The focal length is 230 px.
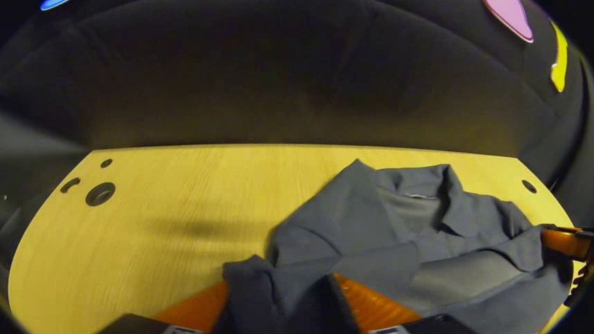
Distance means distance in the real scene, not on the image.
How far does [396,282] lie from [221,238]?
0.172 meters

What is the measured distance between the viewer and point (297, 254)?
17.7 cm

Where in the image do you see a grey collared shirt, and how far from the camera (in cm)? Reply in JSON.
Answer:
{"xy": [398, 232], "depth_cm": 20.9}

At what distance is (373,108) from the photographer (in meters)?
0.287

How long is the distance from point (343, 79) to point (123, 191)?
1.089ft

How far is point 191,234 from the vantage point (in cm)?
19.1

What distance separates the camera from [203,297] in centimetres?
9.7

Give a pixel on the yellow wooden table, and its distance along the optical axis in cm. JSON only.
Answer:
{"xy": [156, 232], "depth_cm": 18.5}

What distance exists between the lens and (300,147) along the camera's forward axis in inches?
13.37

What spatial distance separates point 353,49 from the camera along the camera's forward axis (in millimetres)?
213

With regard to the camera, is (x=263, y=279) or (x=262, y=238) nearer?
(x=263, y=279)

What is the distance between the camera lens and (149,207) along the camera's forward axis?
21.2 centimetres

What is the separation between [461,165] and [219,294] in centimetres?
44.2

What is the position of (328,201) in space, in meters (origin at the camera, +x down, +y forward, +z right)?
(0.043, 0.241, 0.035)

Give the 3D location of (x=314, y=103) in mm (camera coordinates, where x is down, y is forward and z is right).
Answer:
(-94, 279, 23)

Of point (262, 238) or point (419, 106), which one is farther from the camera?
point (419, 106)

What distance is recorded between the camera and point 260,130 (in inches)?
12.42

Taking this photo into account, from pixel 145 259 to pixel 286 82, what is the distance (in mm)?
268

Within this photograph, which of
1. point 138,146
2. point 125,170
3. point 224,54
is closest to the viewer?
point 224,54
